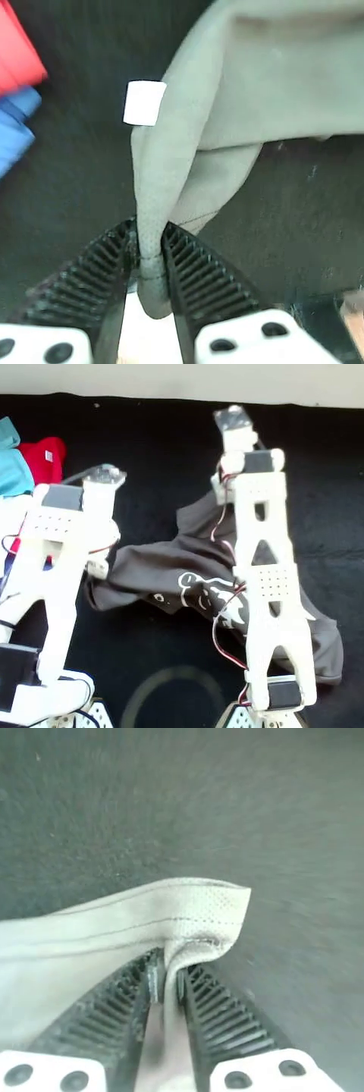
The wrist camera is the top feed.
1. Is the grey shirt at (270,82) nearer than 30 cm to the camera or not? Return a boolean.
True
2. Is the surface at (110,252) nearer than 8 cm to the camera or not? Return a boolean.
False
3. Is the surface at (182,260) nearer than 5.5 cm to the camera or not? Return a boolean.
False
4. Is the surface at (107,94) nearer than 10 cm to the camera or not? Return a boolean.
False
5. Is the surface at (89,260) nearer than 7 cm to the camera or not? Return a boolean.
False
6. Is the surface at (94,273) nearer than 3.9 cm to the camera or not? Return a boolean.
False
